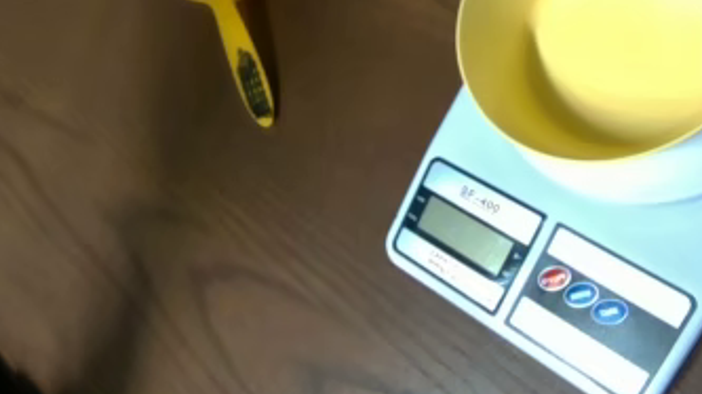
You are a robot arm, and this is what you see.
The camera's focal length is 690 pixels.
Estimate how far from the lens the spot at (473, 146) is. Roughly is fine. Reply in plain English. Answer: The picture puts the spot at (473, 146) at a depth of 0.34 m.
How far away from the viewer does the spot at (340, 215) sit? Roughly is fine. Reply in plain English. Answer: From the lens, the spot at (340, 215) is about 0.41 m away.
Depth to the spot at (576, 9), please. Roughly is fine. Reply in plain English. Answer: The estimated depth of the spot at (576, 9) from the camera is 0.31 m.
Need to know the nearer one: the spot at (154, 36) or the spot at (403, 11). Reply in plain English. Answer: Comparing the spot at (154, 36) and the spot at (403, 11), the smaller distance from the camera belongs to the spot at (403, 11).
What's the camera depth reading for the spot at (224, 81)? Roughly is fine. Reply in plain English. Answer: Judging by eye, the spot at (224, 81) is 0.47 m from the camera.
Is the spot at (239, 241) more than 0.7 m from where the picture was taken? Reply YES or NO. Answer: NO.
